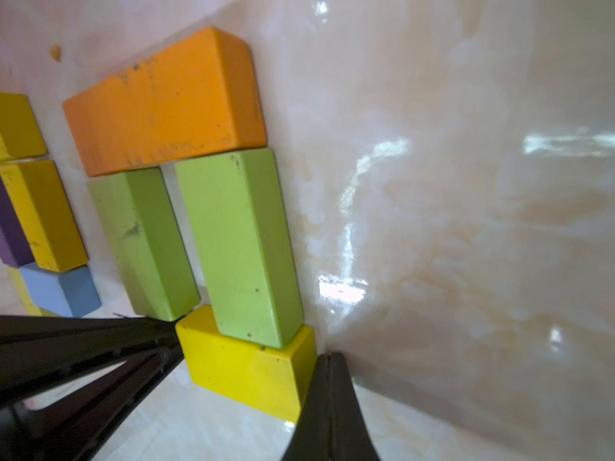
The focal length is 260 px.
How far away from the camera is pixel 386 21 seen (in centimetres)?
5.9

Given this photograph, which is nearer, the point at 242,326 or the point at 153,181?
the point at 242,326

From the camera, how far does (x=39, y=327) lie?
0.097m

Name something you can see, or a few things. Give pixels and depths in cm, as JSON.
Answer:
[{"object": "yellow block", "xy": [243, 367], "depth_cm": 9.8}]

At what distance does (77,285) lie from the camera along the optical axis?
17.3cm

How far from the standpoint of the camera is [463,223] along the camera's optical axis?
6.4 cm

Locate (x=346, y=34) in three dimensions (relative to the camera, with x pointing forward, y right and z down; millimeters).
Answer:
(64, 10, -46)

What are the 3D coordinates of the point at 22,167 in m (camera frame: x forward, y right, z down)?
(0.147, -0.150, -0.031)

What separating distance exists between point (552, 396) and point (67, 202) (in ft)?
0.770

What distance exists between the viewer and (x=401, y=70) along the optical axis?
0.060 metres

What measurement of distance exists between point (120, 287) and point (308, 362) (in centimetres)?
13.2

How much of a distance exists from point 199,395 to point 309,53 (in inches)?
6.76

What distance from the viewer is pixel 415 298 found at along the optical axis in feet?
0.248

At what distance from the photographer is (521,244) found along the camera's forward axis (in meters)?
0.059

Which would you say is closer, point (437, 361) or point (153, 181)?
point (437, 361)

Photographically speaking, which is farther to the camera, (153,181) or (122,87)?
(153,181)

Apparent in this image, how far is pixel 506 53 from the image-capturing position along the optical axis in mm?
51
